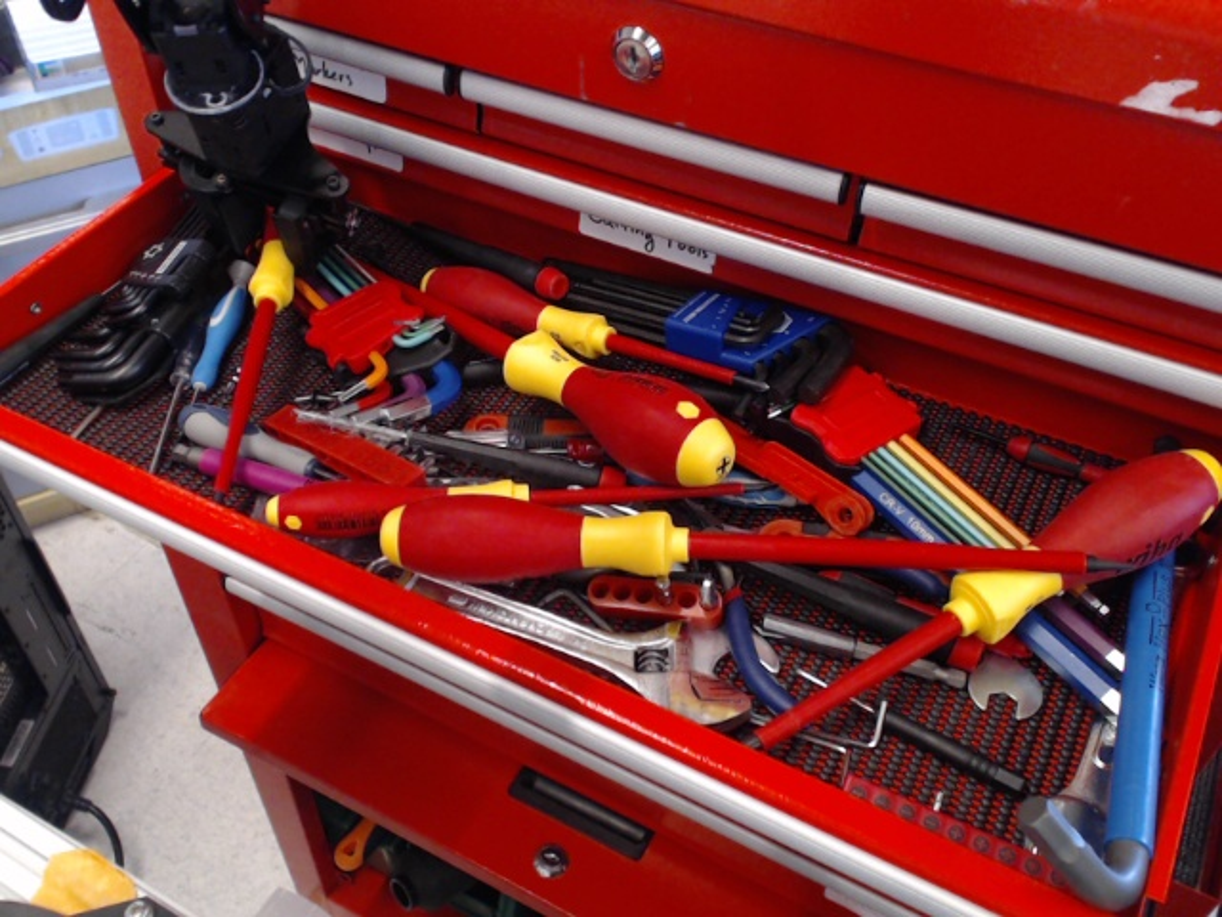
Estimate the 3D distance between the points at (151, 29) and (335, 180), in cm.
9.5
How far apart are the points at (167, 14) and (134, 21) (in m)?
0.012
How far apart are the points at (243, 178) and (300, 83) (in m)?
0.049
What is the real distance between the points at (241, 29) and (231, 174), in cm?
7.1
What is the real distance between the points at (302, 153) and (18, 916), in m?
0.352
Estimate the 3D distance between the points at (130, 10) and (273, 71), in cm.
6.5
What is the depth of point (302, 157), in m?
0.515
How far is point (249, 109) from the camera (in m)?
0.483
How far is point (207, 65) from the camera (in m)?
0.459
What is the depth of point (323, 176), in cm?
51.0
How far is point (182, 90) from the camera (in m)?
0.469
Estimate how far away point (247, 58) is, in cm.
47.5
